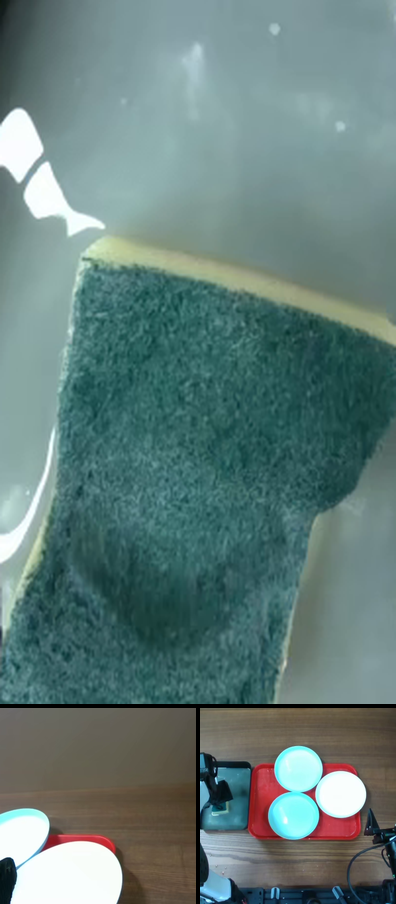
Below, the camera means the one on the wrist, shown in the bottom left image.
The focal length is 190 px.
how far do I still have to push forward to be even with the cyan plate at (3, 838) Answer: approximately 11 in
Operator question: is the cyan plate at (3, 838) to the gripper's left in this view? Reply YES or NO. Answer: YES
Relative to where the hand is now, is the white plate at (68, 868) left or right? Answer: left
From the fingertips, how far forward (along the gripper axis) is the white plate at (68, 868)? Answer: approximately 7 in
